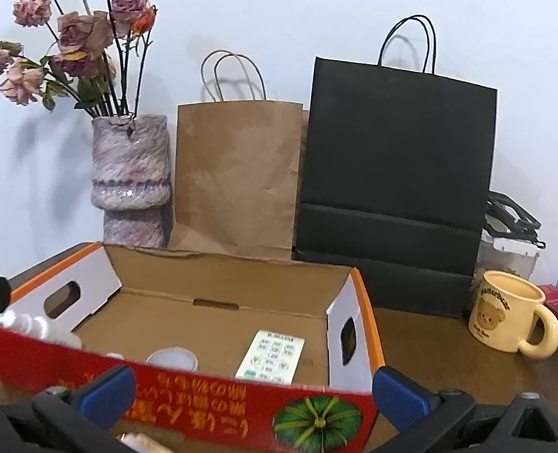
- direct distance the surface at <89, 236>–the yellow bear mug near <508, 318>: 75.0 centimetres
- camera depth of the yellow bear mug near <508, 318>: 37.2 centimetres
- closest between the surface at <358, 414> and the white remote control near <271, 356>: the surface at <358, 414>
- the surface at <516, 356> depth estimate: 36.9 centimetres
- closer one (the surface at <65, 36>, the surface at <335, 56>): the surface at <65, 36>
